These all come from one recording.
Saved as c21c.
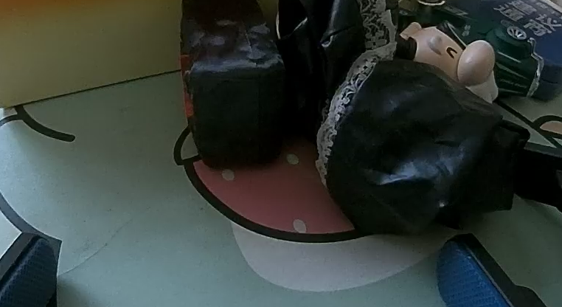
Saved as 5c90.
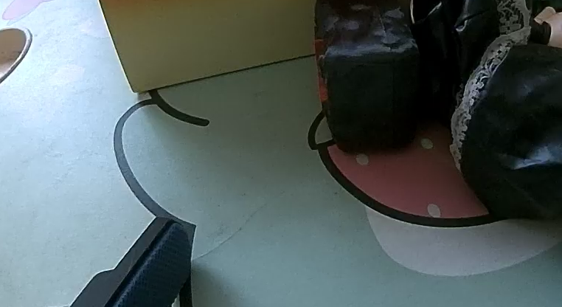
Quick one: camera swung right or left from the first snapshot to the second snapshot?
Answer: left
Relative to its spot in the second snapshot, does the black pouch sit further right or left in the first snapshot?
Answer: left
